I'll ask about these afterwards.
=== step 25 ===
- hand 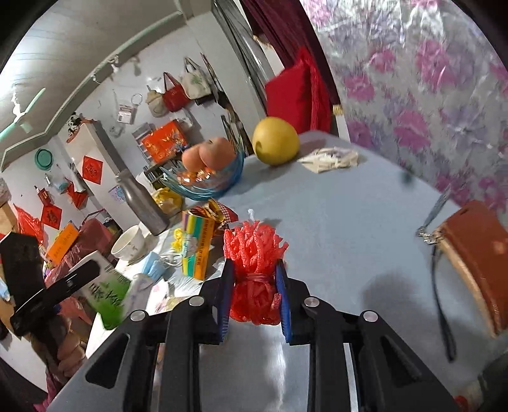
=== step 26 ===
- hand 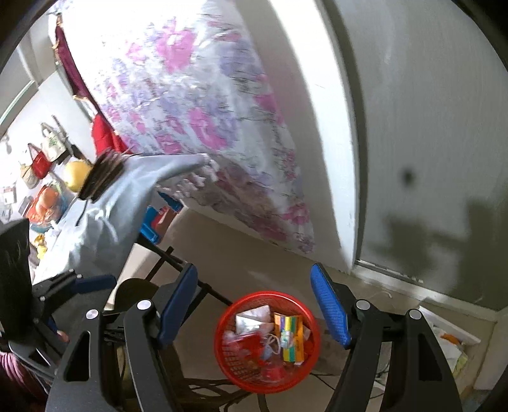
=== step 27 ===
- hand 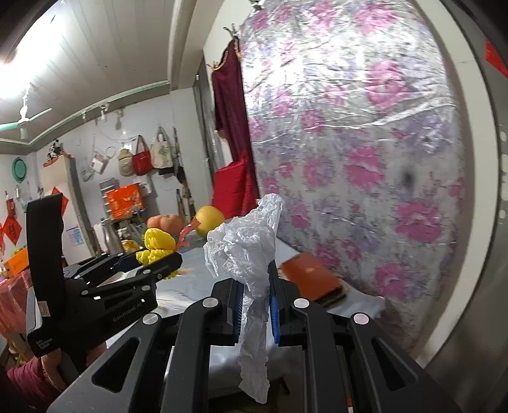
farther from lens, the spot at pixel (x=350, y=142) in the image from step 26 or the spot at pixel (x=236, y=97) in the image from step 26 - The spot at pixel (x=350, y=142) in the image from step 26.
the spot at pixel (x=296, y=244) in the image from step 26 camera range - 47 cm.
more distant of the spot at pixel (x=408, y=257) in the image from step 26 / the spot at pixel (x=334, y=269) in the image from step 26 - The spot at pixel (x=334, y=269) in the image from step 26.
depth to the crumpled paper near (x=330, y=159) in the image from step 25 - 39 cm.
